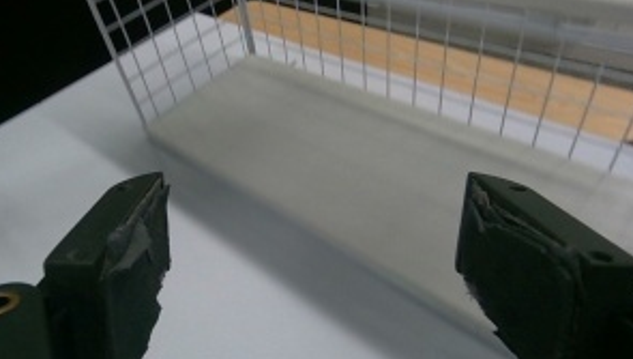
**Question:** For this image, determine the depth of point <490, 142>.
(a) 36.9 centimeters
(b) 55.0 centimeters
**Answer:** a

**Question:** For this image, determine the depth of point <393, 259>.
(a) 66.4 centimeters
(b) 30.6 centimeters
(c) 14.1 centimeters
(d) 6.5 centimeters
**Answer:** b

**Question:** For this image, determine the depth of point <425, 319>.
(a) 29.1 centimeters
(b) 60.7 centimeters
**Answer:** a

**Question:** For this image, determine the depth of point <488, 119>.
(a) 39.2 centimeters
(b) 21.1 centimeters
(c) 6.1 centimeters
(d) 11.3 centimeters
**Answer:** a

